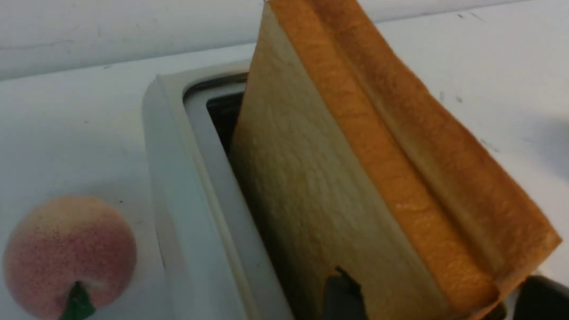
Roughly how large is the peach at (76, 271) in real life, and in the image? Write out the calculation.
Real size ≈ 7.2 cm
Edge pixels: (37, 207), (99, 308)
Size in pixels = sqrt((99 - 37)^2 + (308 - 207)^2) = 119 px
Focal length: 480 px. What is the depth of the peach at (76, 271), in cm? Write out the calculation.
Distance = focal length * real size / size in pixels = 480 * 7.2 / 119 = 29.0 cm
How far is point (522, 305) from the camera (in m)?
0.115
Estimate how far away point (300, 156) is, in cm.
15.7
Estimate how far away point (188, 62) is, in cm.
49.1
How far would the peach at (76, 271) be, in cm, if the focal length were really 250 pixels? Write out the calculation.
Distance = focal length * real size / size in pixels = 250 * 7.2 / 119 = 15.1 cm
